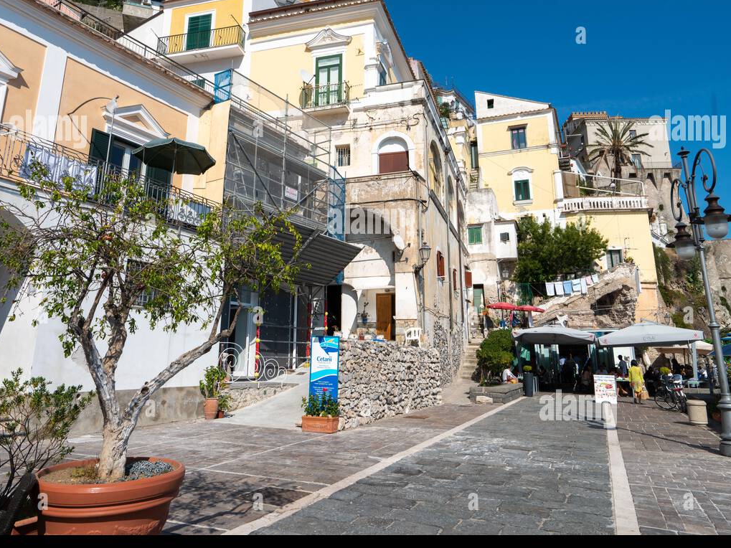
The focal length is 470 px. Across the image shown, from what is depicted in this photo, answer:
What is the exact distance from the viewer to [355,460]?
769 cm

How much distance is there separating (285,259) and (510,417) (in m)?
8.31

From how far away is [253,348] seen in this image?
14699 millimetres

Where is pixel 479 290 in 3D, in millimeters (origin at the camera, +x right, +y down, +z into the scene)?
(7798, 1068, 32452)

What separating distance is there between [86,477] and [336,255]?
13334mm

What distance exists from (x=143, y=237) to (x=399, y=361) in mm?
11112

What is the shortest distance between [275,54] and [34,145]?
15328 millimetres

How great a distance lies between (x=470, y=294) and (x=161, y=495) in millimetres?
26714

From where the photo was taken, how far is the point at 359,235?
62.0 feet

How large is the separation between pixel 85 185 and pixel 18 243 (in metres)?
0.71

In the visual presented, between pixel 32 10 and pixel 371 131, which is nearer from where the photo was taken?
pixel 32 10

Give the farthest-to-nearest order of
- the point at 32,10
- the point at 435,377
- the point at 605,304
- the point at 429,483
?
1. the point at 605,304
2. the point at 435,377
3. the point at 32,10
4. the point at 429,483

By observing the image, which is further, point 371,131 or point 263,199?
point 371,131

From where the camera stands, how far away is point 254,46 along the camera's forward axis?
75.1 feet

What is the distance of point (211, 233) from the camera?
4164 millimetres

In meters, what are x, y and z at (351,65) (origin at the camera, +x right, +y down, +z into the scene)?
(-0.61, -9.37, 20.96)

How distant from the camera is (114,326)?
396 centimetres

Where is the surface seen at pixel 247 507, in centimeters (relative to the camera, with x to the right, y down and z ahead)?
(-124, 245, 508)

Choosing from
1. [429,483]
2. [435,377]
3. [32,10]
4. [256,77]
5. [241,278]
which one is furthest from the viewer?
[256,77]

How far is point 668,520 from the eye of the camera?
490 cm

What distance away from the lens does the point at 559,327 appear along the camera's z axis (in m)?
20.7

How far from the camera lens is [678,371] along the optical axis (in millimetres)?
26543
